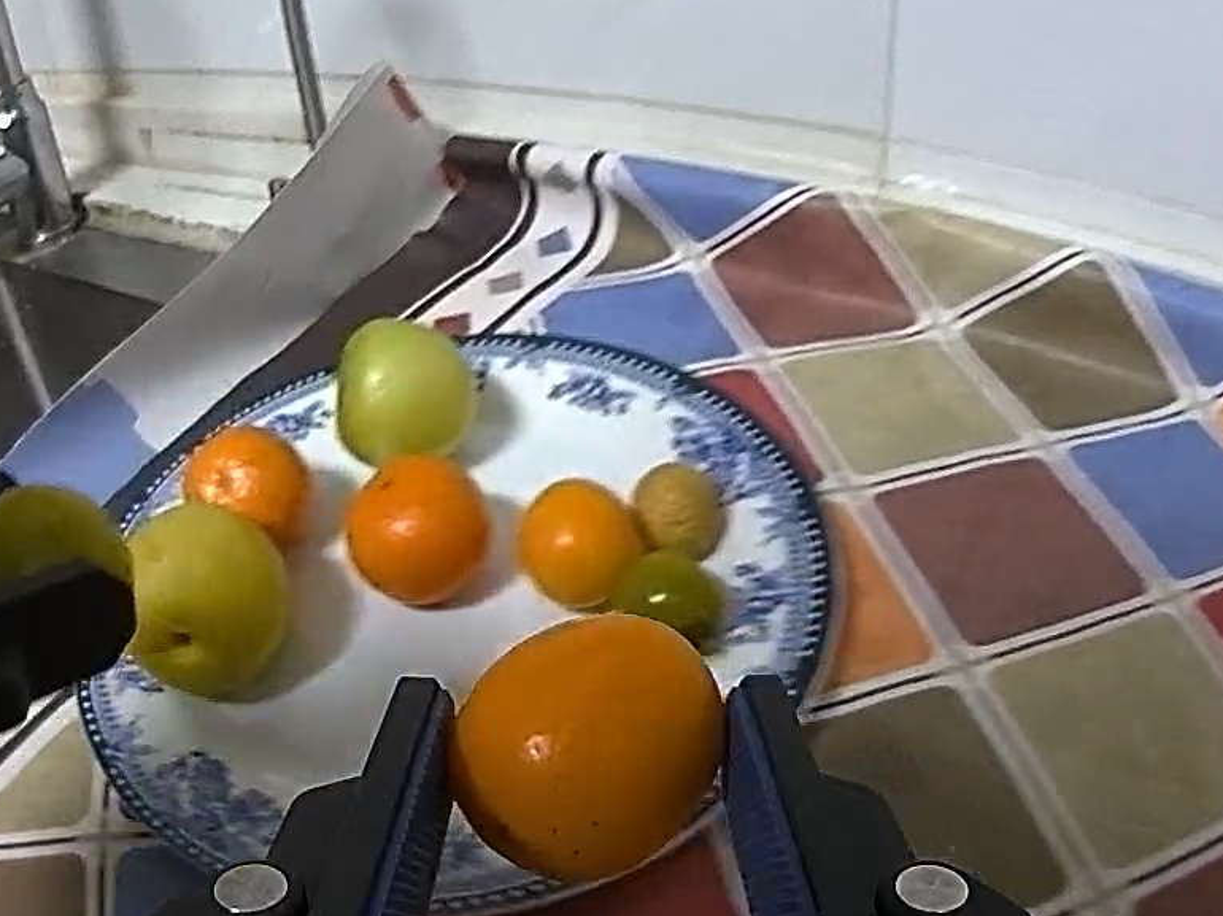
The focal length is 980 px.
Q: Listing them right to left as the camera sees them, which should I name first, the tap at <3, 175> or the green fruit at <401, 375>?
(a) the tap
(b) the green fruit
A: b
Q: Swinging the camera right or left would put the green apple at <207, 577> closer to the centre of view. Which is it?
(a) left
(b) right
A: a
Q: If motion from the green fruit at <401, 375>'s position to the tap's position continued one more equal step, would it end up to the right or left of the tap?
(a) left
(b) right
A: a
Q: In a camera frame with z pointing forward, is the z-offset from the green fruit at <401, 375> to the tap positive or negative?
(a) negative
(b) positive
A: b
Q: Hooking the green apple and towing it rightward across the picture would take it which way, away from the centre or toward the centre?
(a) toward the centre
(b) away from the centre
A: a
